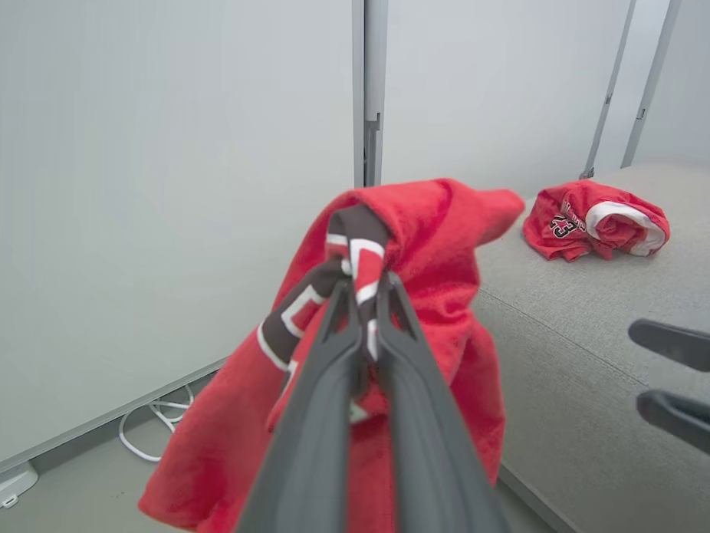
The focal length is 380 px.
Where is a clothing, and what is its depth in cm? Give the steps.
Position in the image: (588, 216)
Edges: (593, 182), (597, 252)
Apparent size = √((597 − 593)² + (252 − 182)²) = 70 px
Actual size ≈ 9.4 cm
Depth = focal length × actual size / apparent size = 380 × 9.4 / 70 = 51.0 cm
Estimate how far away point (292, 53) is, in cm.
59.4
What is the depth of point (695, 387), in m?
0.34
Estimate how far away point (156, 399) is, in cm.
67.3
